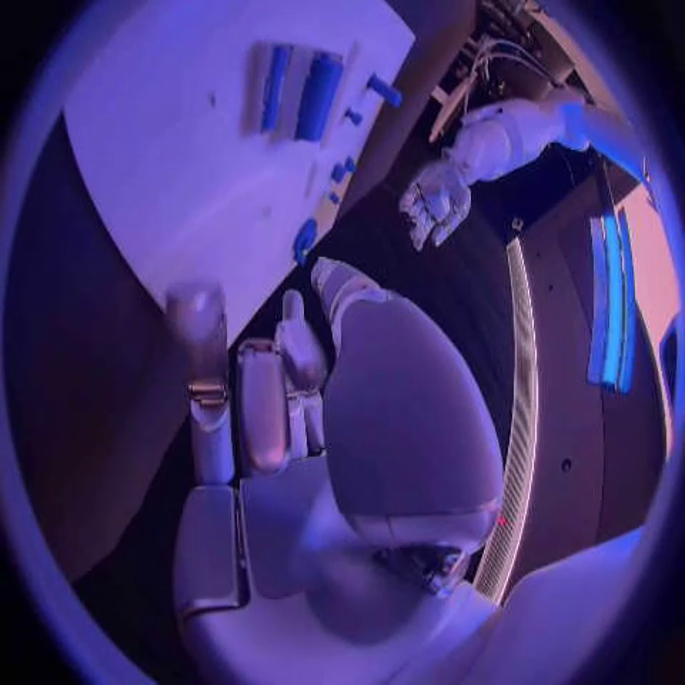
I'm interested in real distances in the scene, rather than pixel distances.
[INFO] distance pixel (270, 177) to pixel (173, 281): 0.12 metres
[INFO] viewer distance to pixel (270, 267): 0.30 metres
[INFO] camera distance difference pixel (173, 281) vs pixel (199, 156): 0.04 metres
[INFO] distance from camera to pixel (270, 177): 0.16 metres
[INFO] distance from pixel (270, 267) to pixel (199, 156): 0.21 metres
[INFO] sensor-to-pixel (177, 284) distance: 0.14 metres
